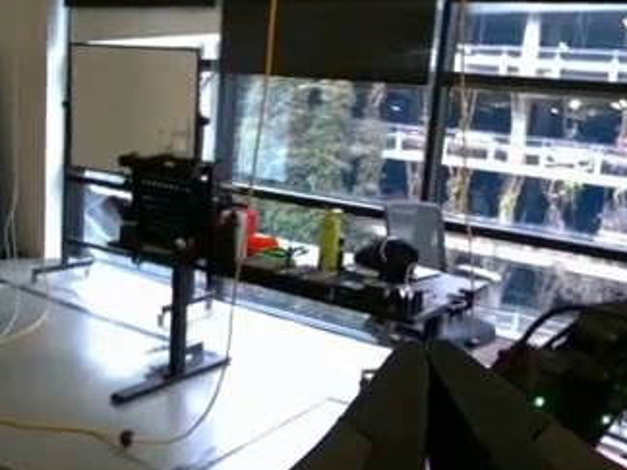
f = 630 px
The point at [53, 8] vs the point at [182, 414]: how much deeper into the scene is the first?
1.79 metres.
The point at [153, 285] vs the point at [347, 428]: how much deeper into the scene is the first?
4.57 metres.
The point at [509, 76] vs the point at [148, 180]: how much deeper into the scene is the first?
0.82 metres.
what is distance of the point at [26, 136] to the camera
4.78 metres.
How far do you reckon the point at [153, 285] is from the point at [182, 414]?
1.89 metres.
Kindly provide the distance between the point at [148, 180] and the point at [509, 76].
2.01 metres.
